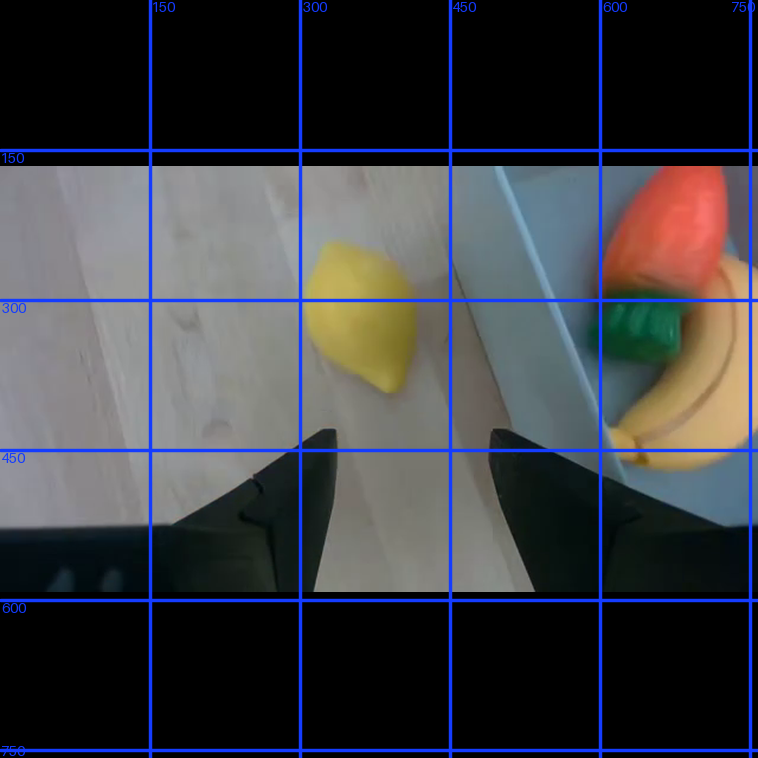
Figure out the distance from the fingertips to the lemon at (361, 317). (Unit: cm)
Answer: 5.3
